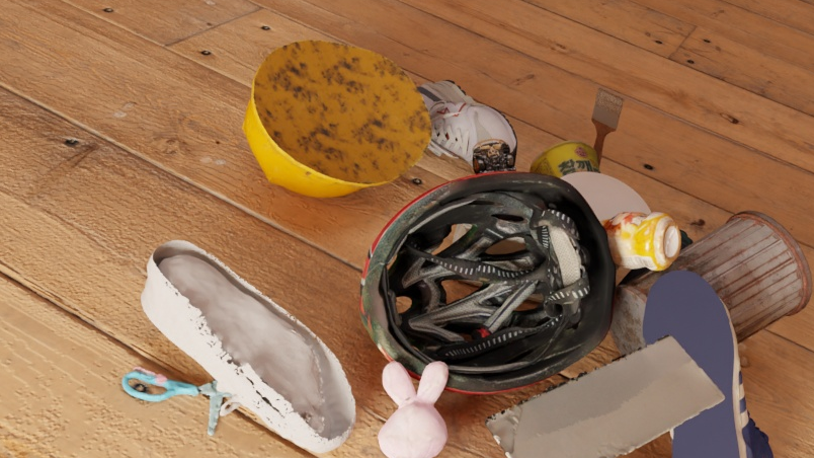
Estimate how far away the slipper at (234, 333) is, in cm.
85.2
